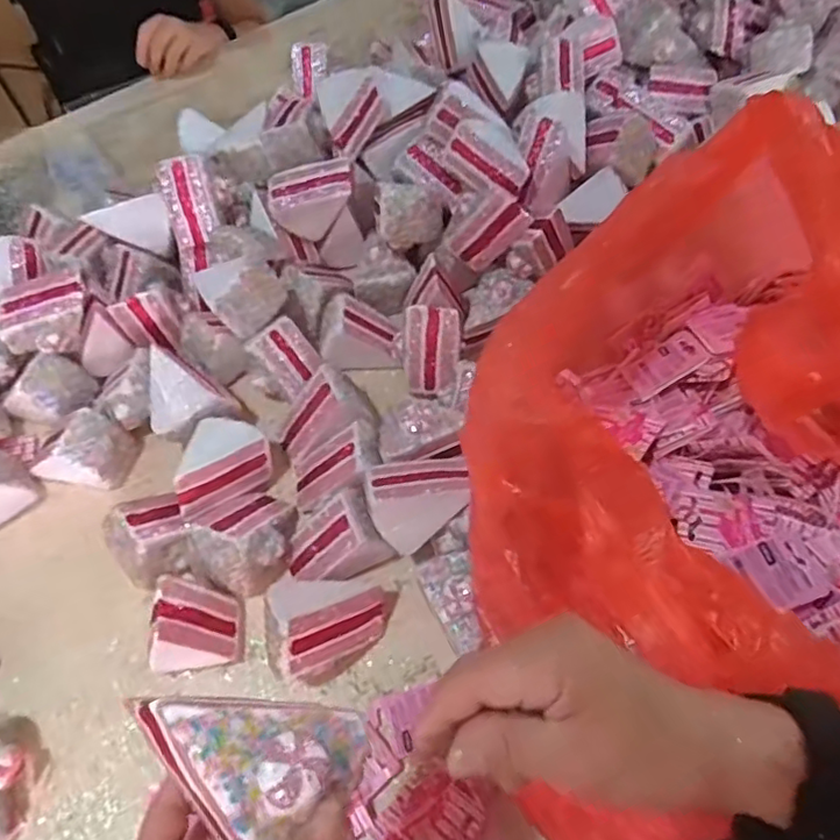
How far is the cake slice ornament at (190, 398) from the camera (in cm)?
61.7
